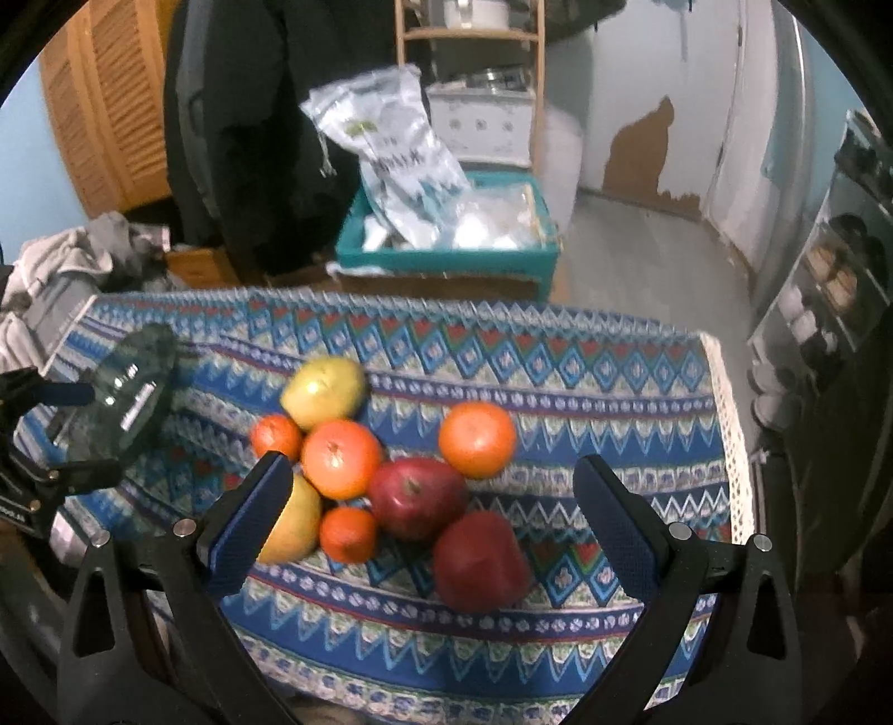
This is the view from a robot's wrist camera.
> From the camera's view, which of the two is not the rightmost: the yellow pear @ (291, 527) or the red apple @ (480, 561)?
The yellow pear.
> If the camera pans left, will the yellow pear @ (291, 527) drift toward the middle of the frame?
Yes.
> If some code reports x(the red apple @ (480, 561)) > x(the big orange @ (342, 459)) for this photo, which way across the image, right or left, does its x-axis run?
Right.
